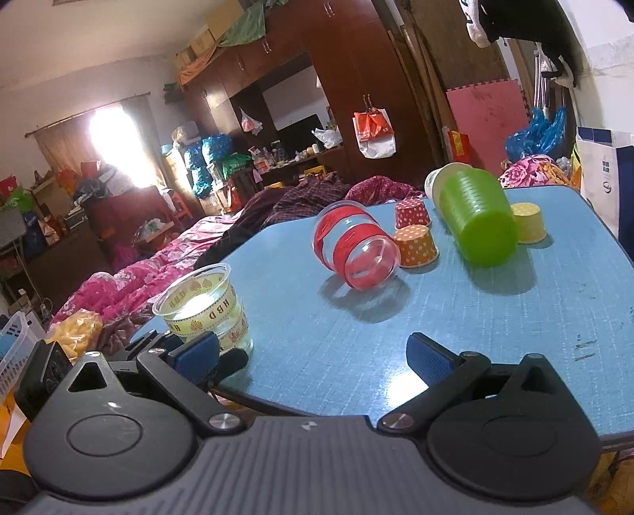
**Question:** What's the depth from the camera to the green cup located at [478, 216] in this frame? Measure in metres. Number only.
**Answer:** 0.208

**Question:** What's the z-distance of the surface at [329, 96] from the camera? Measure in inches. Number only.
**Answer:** 93.2

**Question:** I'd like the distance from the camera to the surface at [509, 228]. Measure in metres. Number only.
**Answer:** 0.202

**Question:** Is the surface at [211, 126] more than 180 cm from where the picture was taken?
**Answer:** yes

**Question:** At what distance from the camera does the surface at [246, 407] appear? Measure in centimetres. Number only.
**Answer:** 21.2

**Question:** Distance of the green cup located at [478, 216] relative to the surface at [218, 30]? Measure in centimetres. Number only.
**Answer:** 372.3

